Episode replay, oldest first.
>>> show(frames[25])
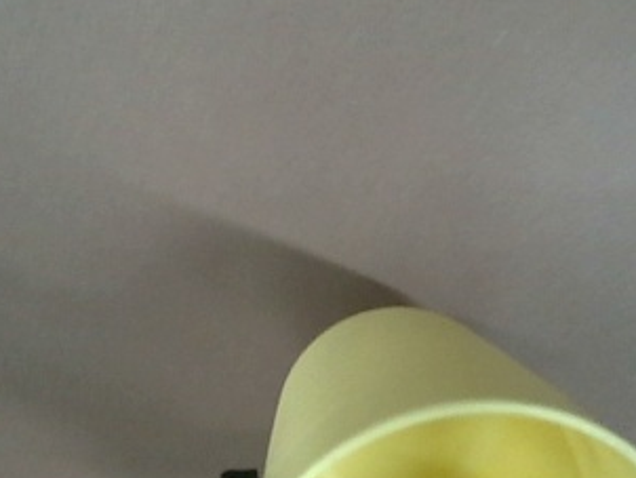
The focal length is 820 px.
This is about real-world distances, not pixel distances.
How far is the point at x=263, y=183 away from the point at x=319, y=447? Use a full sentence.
The distance of the point at x=263, y=183 from the point at x=319, y=447 is about 0.093 meters.
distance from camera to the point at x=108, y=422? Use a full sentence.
In this image, the depth of the point at x=108, y=422 is roughly 0.214 meters.
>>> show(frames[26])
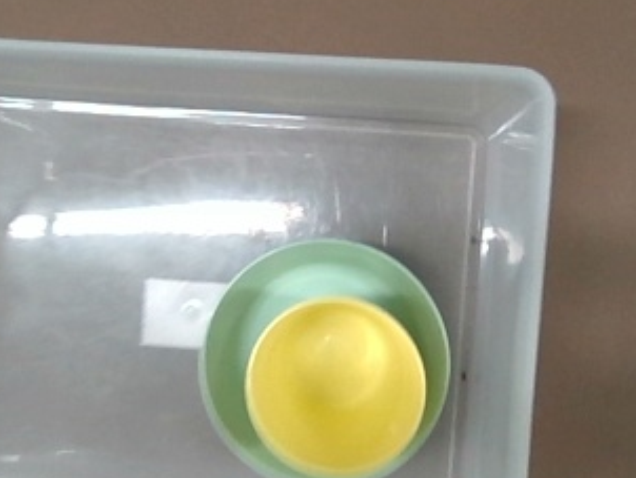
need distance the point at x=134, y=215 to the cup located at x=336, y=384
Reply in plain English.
Straight-line distance, the point at x=134, y=215 to the cup located at x=336, y=384: 0.148 meters.
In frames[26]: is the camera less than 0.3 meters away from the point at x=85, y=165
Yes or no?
no
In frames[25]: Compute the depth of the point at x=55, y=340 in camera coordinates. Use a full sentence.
From where the picture was taken, the point at x=55, y=340 is about 0.209 meters away.
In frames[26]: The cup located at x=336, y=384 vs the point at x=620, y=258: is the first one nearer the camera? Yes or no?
yes
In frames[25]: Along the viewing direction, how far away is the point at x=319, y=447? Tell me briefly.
The point at x=319, y=447 is at a depth of 0.125 meters.
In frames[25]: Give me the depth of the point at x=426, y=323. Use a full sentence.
The camera's distance to the point at x=426, y=323 comes out to 0.194 meters.
